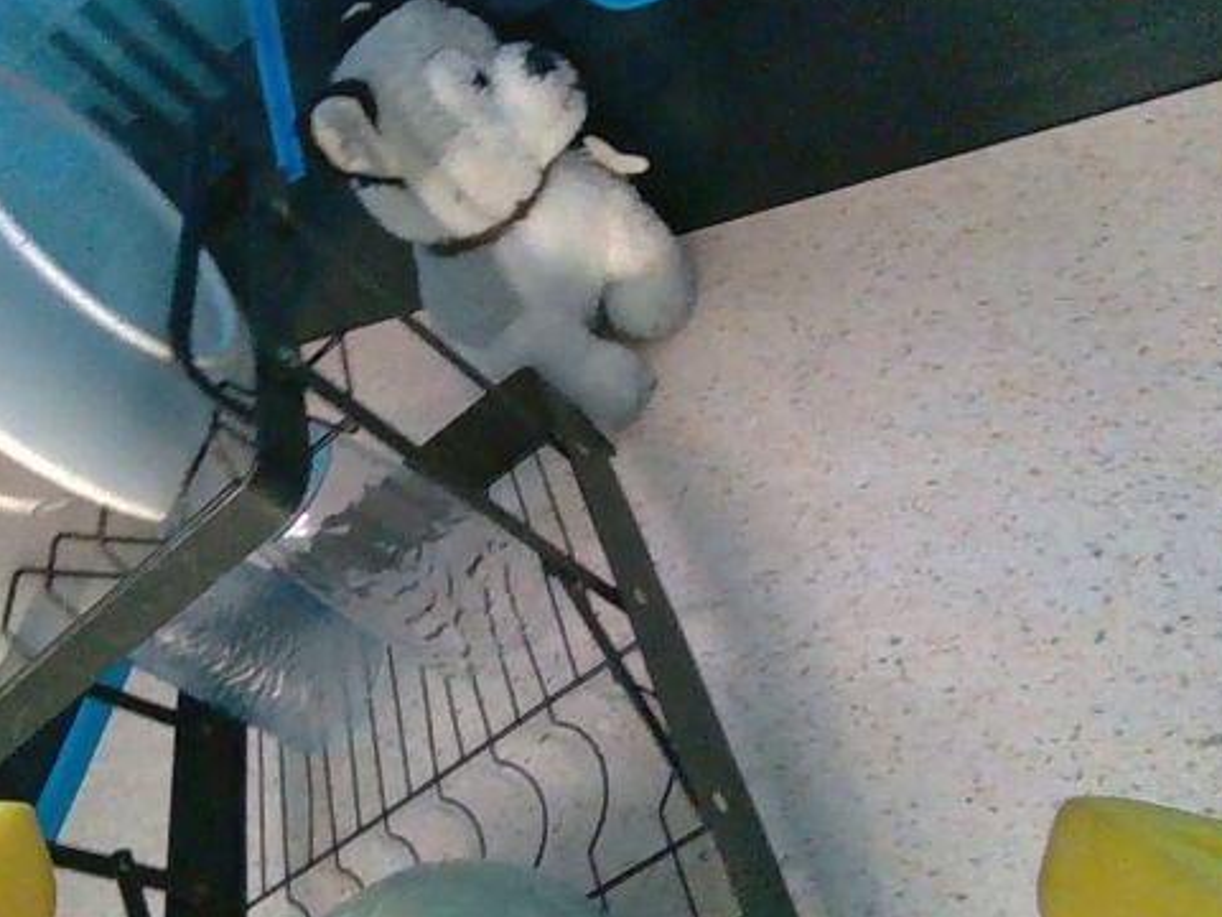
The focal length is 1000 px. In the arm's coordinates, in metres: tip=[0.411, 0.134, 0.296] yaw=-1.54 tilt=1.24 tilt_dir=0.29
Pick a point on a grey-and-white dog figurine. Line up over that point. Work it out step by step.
Grey-and-white dog figurine: pixel (502, 194)
Spot straight below the gripper: below the image
Offset right in the image ≈ -0.122 m
Offset up in the image ≈ 0.373 m
Image right, in the arm's axes = (cos(yaw), sin(yaw)) = (cos(-1.54), sin(-1.54)) = (0.031, -1.000)
Image up, in the arm's axes = (-sin(yaw), cos(yaw)) = (1.000, 0.031)
Move = offset right · image right + offset up · image up = -0.122 · (0.031, -1.000) + 0.373 · (1.000, 0.031) = (0.369, 0.134) m
New position = tip + move = (0.411, 0.134) + (0.369, 0.134) = (0.780, 0.268) m
Distance to move = √(0.369² + 0.134²) = 0.393 m
Lined up before the move (within 0.02 m)? 0.393 ≥ 0.02, so no
